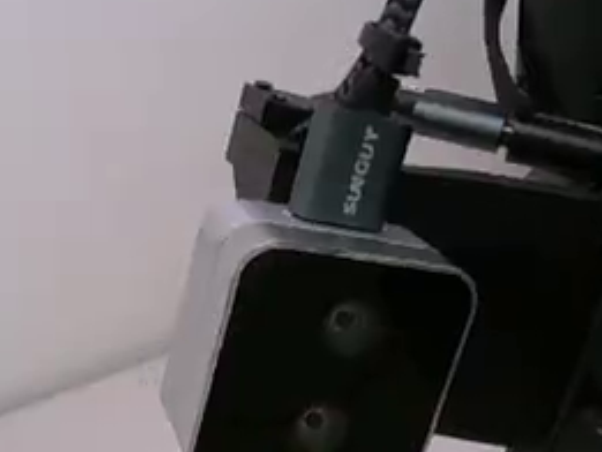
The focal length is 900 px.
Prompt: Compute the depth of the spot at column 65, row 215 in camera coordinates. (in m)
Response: 0.905

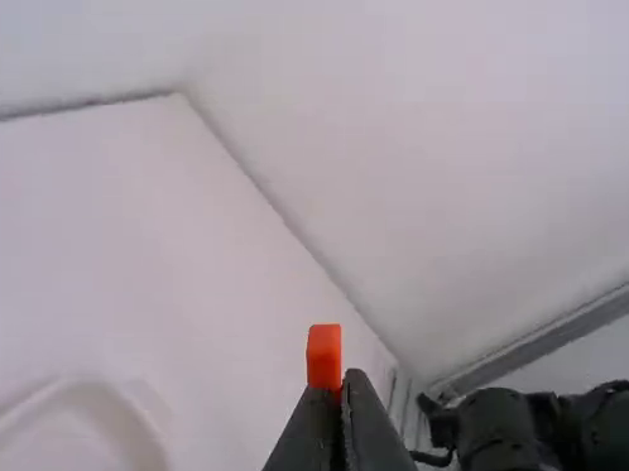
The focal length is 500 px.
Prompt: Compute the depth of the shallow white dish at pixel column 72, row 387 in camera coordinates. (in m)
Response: 0.434

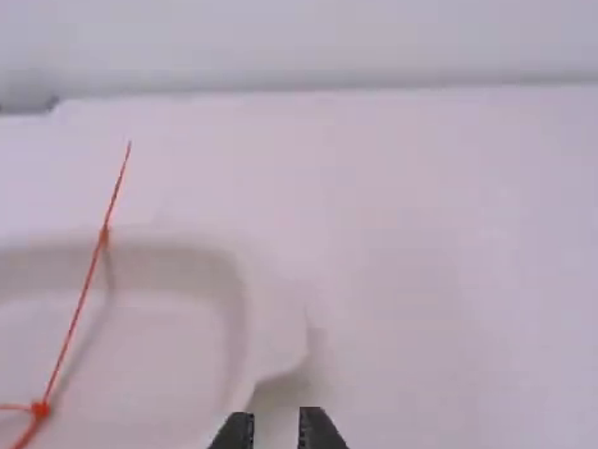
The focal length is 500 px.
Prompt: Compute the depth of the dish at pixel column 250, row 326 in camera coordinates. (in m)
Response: 0.244

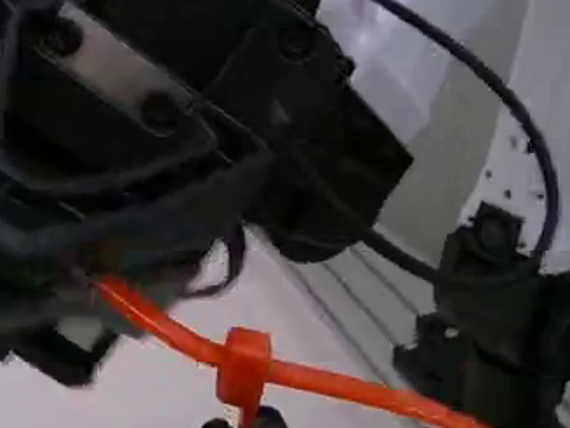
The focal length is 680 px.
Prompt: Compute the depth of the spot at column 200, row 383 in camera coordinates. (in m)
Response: 0.592

